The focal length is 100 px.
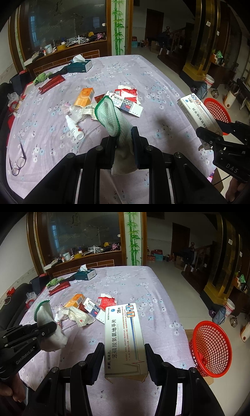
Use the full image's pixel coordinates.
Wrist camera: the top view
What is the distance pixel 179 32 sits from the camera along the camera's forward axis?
83.01 inches

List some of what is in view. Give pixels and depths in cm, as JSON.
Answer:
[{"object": "teal tissue box", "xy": [80, 66], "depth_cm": 48.6}, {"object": "white spray bottle", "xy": [74, 128], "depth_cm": 23.9}, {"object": "plastic bag", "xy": [81, 111], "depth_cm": 26.3}, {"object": "red wrapper", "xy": [126, 93], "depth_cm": 35.8}, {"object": "green cuff", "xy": [111, 115], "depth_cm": 10.5}, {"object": "table", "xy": [140, 75], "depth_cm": 49.3}]

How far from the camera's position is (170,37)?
2.24 meters

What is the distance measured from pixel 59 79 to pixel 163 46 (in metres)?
3.35

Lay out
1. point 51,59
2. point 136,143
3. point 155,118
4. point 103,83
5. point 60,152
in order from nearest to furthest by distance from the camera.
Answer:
point 136,143 < point 60,152 < point 155,118 < point 103,83 < point 51,59

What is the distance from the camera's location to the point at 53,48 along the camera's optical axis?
0.80 m

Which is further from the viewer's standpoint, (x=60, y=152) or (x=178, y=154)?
(x=60, y=152)

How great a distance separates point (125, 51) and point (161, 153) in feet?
4.44

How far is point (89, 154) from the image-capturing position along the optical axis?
0.225 feet

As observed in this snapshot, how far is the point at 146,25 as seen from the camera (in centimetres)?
337.5

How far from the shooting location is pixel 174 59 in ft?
7.93

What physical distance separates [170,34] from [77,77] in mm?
3109

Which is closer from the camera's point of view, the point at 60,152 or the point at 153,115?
the point at 60,152

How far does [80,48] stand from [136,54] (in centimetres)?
260.9

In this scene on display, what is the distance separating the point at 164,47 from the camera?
8.786 ft

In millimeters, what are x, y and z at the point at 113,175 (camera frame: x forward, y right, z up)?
(180, -26, -167)

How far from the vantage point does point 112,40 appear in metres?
1.05

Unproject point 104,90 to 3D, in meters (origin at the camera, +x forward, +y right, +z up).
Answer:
(0.398, -0.086, 0.059)
